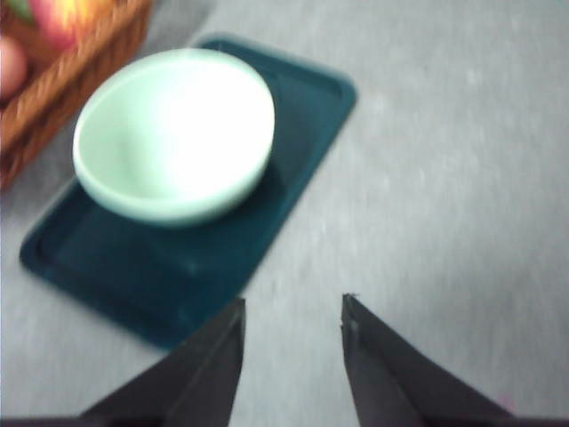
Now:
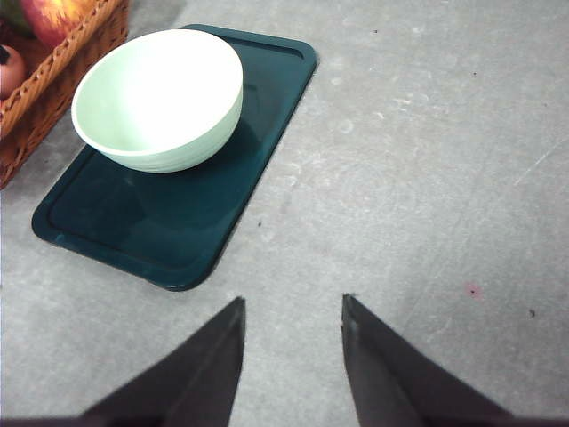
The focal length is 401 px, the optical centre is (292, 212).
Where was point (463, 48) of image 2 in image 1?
[523, 104]
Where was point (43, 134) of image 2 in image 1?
[41, 145]
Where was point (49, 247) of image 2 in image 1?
[37, 281]
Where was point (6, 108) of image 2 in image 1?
[3, 121]
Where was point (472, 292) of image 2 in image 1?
hidden
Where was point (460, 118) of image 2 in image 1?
[512, 190]
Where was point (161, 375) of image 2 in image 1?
on the gripper
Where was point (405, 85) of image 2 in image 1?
[453, 140]
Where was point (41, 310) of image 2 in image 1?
[21, 356]
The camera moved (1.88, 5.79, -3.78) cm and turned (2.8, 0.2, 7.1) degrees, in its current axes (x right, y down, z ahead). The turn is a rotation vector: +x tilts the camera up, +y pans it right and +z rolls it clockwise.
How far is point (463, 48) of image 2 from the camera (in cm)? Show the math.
Same point in image 1: (523, 104)
Lens distortion: small
With the camera's turn undone = (523, 104) rotated by (-2.8, -0.2, -7.1) degrees = (504, 98)
Disparity in y = 98 - 48 = 50 px
Pixels from centre = 98 - 212 = -114 px
Depth = (focal length * move down - pixels from centre * move ahead) / disparity = (401 * 5.79 - (-114) * (-3.78)) / 50 = (2321.79 - 430.92) / 50 = 1890.87 / 50 = 37.8 cm
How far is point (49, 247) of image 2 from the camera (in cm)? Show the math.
Same point in image 1: (37, 281)
Lens distortion: small
With the camera's turn undone = (37, 281) rotated by (-2.8, -0.2, -7.1) degrees = (44, 333)
Disparity in y = 333 - 247 = 86 px
Pixels from centre = 333 - 212 = 121 px
Depth = (focal length * move down - pixels from centre * move ahead) / disparity = (401 * 5.79 - 121 * (-3.78)) / 86 = (2321.79 - (-457.38)) / 86 = 2779.17 / 86 = 32.3 cm
